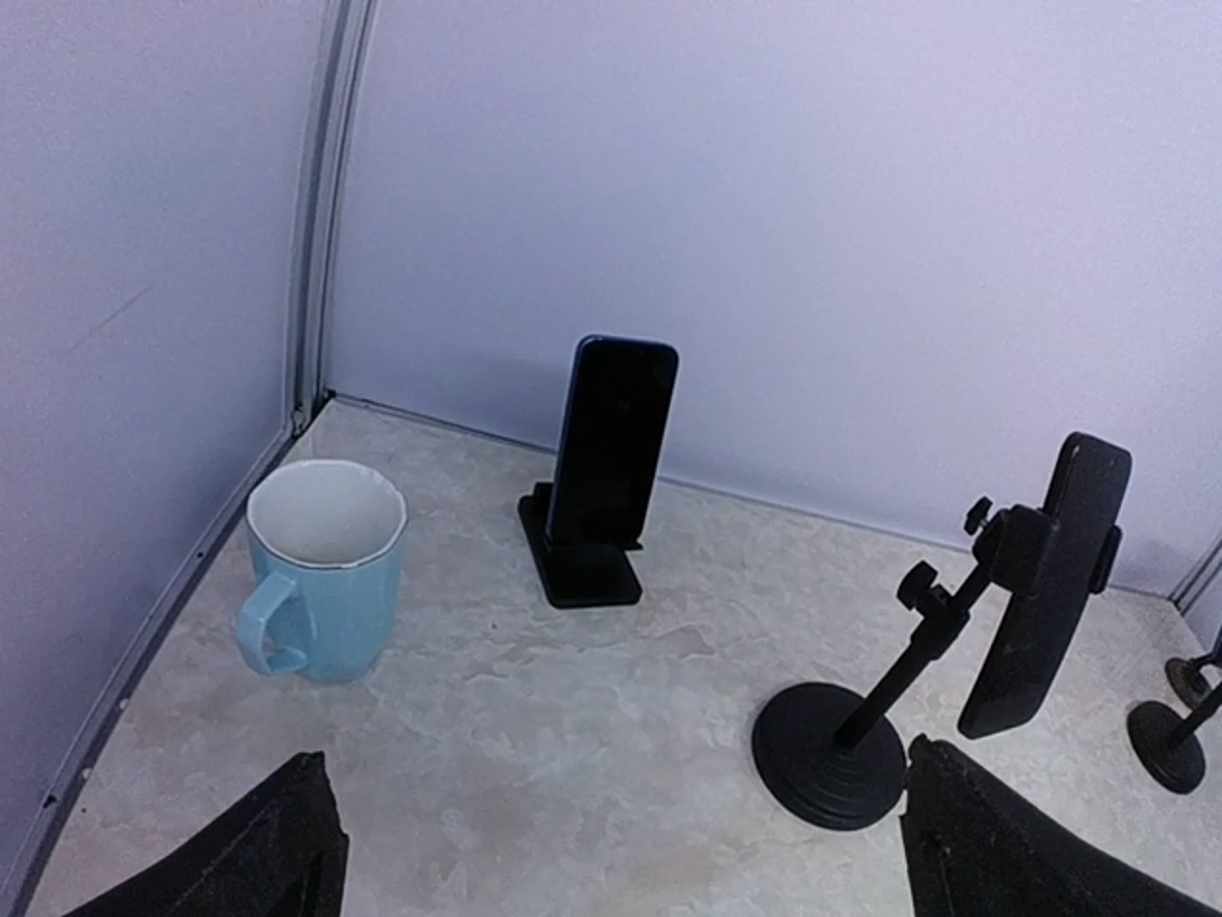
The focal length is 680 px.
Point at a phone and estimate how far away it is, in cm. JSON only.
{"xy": [621, 386], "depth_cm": 43.1}
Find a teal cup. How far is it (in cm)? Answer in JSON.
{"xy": [325, 520], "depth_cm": 35.3}
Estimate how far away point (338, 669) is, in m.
0.34
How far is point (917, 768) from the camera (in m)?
0.09
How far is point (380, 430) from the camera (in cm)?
57.0
